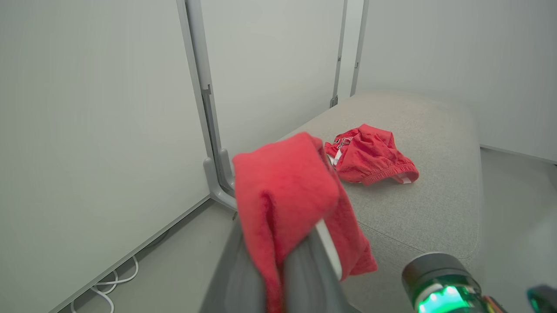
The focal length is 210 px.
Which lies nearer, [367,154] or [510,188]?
[367,154]

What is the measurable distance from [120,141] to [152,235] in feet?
1.130

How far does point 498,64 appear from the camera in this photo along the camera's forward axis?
0.989 metres

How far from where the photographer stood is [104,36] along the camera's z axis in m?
0.456

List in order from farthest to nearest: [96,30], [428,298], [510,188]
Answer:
[510,188]
[96,30]
[428,298]

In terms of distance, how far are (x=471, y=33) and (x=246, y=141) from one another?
1220mm

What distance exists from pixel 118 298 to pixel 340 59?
63.17 inches

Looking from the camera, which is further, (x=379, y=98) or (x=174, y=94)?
(x=379, y=98)

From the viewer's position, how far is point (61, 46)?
401 mm

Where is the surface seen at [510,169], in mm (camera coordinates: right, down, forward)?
(1253, 100, 1089)

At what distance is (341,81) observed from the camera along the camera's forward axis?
1.475m

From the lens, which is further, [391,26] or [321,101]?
[321,101]

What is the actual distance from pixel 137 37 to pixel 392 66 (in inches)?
50.87

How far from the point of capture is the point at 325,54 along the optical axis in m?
1.286

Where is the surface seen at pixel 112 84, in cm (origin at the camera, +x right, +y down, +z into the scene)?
(-39.8, -16.0, 49.4)

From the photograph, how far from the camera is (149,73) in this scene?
55.5 centimetres

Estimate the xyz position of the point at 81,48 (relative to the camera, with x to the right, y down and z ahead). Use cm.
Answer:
(-41.9, -21.9, 42.8)

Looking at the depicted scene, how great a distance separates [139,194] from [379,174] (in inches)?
25.71

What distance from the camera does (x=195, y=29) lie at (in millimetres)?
625

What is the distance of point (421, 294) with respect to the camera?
12.8 cm

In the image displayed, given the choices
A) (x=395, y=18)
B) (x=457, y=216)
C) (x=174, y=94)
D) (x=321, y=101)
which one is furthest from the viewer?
(x=321, y=101)

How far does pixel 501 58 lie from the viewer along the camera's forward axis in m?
0.971

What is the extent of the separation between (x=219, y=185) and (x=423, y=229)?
0.726 m
